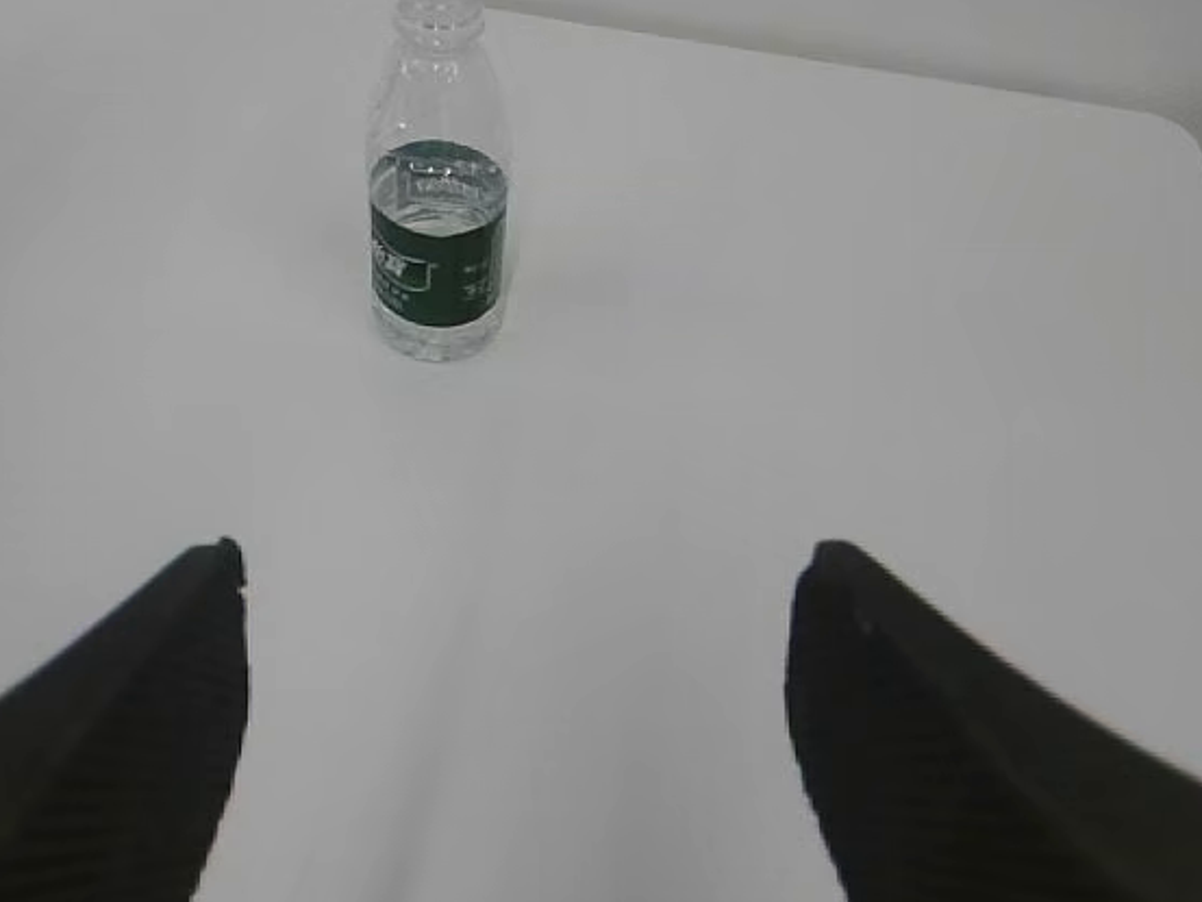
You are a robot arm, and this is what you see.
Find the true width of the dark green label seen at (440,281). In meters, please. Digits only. 0.054
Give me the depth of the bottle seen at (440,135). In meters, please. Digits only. 0.407
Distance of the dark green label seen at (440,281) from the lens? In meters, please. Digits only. 0.440
